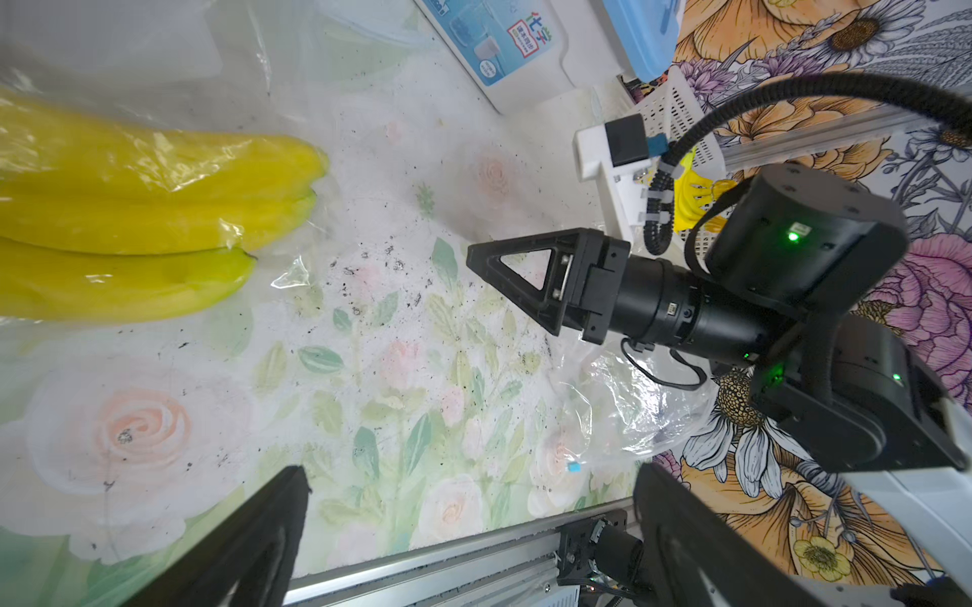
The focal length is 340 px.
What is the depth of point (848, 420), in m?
0.190
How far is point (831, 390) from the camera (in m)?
0.196
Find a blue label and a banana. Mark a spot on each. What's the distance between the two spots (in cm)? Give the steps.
Blue label: at (501, 32), depth ~ 32.0 cm
Banana: at (187, 287), depth ~ 16.8 cm
Offset across the image ~ 28.2 cm
Depth offset = 32.0 - 16.8 = 15.2 cm
Total distance = sqrt(offset across the image**2 + depth offset**2) = sqrt(28.2**2 + 15.2**2) = 32.0 cm
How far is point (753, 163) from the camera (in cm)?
78.5
